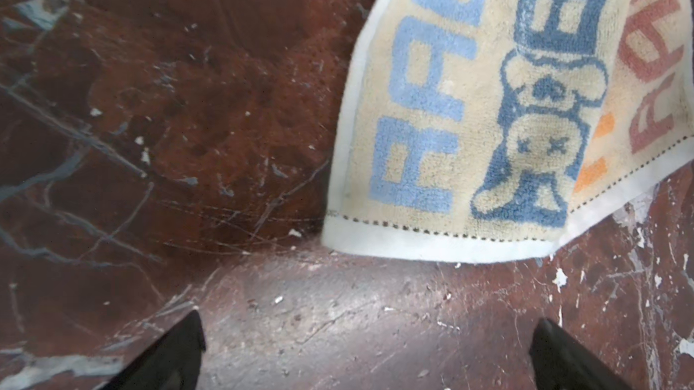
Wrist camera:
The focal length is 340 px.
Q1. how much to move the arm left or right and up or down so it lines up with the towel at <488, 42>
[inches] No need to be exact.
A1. 2 inches right and 2 inches up to line up with the towel at <488, 42>.

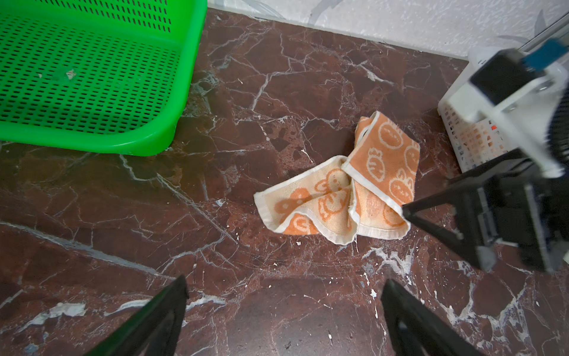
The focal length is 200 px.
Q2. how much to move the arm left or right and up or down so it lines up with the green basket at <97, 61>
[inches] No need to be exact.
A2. 11 inches left and 4 inches up to line up with the green basket.

